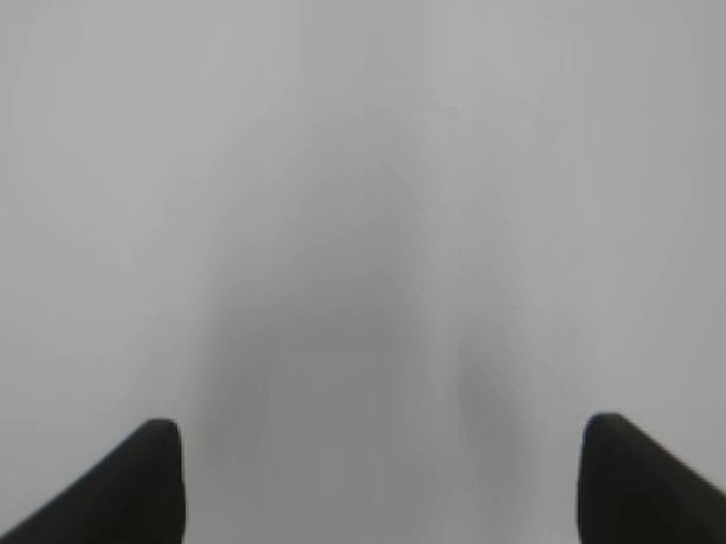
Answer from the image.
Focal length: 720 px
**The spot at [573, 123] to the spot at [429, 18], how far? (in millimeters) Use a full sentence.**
The real-world distance between the spot at [573, 123] and the spot at [429, 18] is approximately 92 mm.

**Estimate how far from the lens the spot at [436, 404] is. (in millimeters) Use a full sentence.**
Looking through the camera, the spot at [436, 404] is about 293 mm away.

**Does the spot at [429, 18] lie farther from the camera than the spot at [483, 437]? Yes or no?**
Yes

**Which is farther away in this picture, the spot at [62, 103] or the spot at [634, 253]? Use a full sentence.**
Out of the spot at [62, 103] and the spot at [634, 253], the one further from the camera is the spot at [62, 103].

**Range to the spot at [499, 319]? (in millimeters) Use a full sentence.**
The range from the camera to the spot at [499, 319] is 302 mm.

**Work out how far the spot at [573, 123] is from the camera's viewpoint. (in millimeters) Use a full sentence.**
Relative to the camera, the spot at [573, 123] sits at a depth of 331 mm.

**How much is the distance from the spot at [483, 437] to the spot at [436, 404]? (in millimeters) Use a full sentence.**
The spot at [436, 404] lies at a distance from the spot at [483, 437] of about 22 mm.

